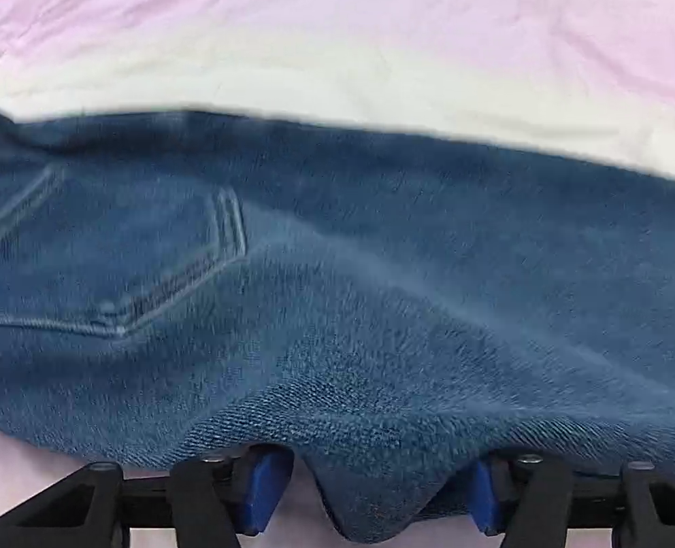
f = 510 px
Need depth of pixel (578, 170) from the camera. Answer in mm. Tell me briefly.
Looking through the camera, pixel (578, 170) is about 335 mm away.
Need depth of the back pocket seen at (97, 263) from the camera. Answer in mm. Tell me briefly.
Looking through the camera, the back pocket seen at (97, 263) is about 210 mm away.
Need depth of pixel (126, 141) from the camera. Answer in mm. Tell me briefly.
Looking through the camera, pixel (126, 141) is about 288 mm away.
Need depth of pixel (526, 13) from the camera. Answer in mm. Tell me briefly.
Looking through the camera, pixel (526, 13) is about 646 mm away.
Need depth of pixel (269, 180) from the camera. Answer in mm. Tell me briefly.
Looking through the camera, pixel (269, 180) is about 304 mm away.
